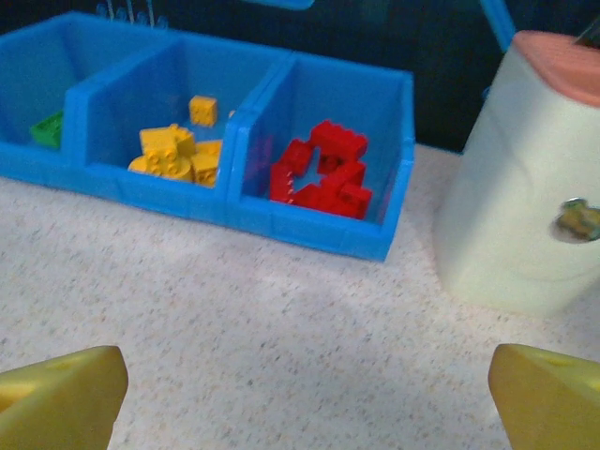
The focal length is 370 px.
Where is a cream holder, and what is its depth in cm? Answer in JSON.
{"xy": [525, 187], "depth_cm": 25.2}
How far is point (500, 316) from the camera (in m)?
0.337
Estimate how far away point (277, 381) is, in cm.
27.5
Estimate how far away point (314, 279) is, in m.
0.347
